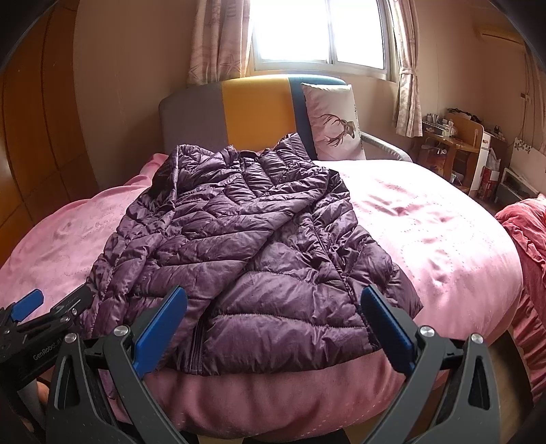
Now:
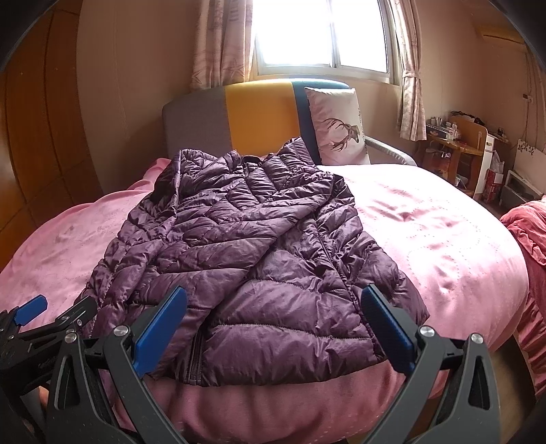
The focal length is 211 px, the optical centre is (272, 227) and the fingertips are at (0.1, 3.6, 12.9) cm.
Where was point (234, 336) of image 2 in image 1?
[234, 326]
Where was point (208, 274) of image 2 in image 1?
[208, 265]
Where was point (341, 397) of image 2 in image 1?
[338, 385]
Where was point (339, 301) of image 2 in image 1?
[335, 291]
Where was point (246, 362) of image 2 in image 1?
[246, 351]
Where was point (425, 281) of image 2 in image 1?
[418, 274]
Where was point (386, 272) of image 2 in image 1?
[380, 264]
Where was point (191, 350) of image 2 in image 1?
[192, 340]
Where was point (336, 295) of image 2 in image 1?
[332, 286]
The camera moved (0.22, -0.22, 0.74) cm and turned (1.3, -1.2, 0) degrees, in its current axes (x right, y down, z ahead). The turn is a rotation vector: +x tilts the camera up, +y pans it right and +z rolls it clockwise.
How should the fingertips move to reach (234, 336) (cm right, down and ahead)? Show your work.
Same point in image 1: (234, 326)
Lens distortion: too large to triangulate
Depth ~ 15.6 cm
Right of the camera ~ -3.2 cm
Down from the camera ~ 9.0 cm
From the fingertips = (right, down, depth) - fingertips = (-3.2, 9.0, 15.6) - (0.1, 3.6, 12.9) = (-3.3, 5.4, 2.7) cm
Between the fingers? no
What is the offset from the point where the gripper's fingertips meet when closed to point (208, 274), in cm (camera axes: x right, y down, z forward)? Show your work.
Same point in image 1: (208, 265)
Lens distortion: small
With the camera's turn undone = (208, 265) rotated by (-1.3, 1.2, 0) degrees = (213, 270)
Shift in x = 213 - 208 = 5 px, too small to triangulate
Depth ~ 19.1 cm
Right of the camera ~ -6.1 cm
Down from the camera ~ 4.4 cm
From the fingertips = (right, down, depth) - fingertips = (-6.1, 4.4, 19.1) - (0.1, 3.6, 12.9) = (-6.2, 0.8, 6.2) cm
Between the fingers? no
